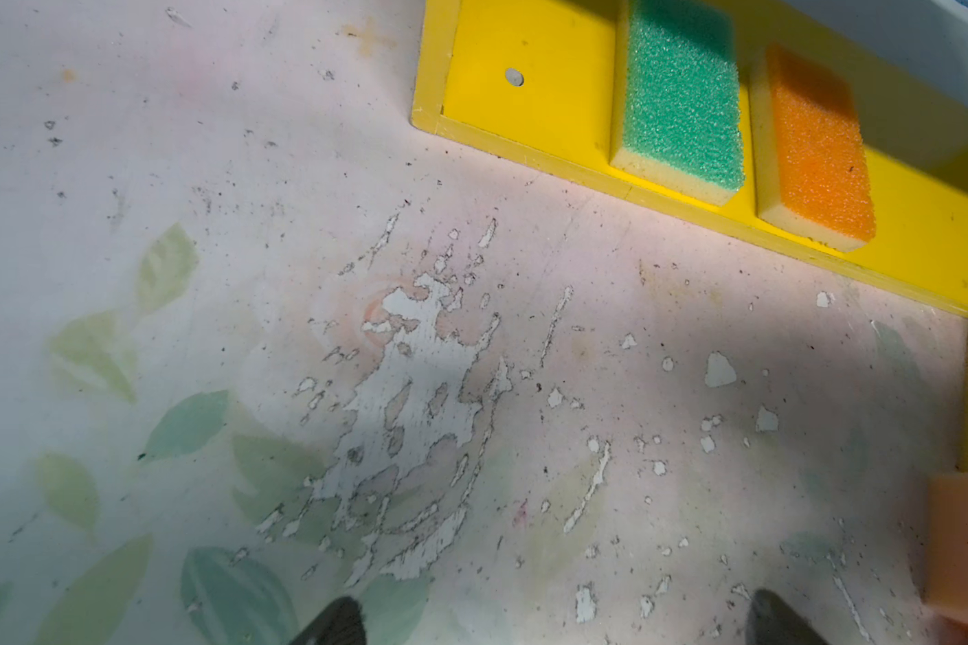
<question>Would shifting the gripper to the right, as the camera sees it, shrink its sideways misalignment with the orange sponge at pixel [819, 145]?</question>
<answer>yes</answer>
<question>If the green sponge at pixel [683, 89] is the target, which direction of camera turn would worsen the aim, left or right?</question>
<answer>left</answer>
